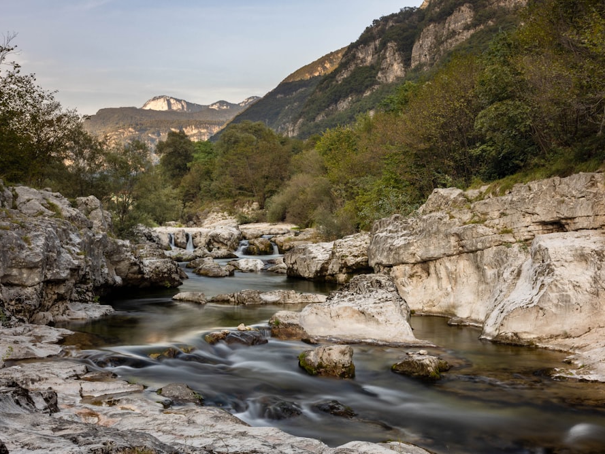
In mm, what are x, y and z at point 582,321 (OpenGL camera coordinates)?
(6916, -2333, -11077)

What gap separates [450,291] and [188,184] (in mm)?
60275

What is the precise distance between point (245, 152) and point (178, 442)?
57.5 meters

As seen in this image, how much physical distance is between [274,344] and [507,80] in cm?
1448

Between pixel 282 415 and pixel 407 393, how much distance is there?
8.96 feet

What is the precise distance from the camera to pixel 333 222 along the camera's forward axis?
1284 inches

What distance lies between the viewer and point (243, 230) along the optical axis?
142 ft

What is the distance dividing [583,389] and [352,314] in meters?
6.24

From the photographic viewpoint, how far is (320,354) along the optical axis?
1060 cm

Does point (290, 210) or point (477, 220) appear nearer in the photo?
point (477, 220)

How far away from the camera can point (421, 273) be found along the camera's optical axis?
57.7 ft

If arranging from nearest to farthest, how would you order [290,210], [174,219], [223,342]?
1. [223,342]
2. [290,210]
3. [174,219]

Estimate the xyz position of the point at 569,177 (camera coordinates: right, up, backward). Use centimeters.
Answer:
(817, 152, -1373)

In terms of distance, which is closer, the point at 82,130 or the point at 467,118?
the point at 467,118

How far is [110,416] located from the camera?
6.36 m

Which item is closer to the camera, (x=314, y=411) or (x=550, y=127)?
(x=314, y=411)

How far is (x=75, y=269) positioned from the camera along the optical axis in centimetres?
1458

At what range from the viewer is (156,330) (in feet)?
46.3

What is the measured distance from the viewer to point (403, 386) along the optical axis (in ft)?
31.4

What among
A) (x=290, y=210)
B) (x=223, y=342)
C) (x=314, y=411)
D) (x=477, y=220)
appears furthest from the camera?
(x=290, y=210)

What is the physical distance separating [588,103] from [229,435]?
1427 centimetres

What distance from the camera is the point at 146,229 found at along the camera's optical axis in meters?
35.2

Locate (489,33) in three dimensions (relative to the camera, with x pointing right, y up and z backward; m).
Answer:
(32.32, 33.48, -77.65)
